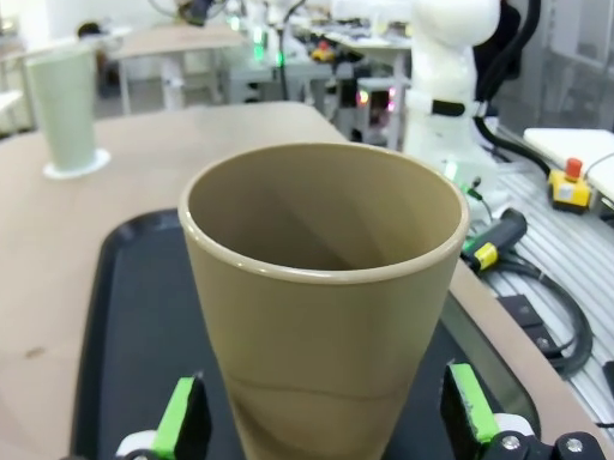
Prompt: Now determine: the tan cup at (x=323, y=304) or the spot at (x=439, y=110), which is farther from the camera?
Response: spot at (x=439, y=110)

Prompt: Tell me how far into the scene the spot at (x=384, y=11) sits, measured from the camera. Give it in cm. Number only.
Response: 193.9

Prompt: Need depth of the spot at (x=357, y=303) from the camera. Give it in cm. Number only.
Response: 9.5

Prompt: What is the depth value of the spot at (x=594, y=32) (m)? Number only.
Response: 2.421

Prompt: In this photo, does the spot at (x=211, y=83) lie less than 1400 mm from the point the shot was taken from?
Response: no

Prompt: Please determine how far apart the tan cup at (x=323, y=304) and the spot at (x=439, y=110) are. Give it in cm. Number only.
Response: 63.2

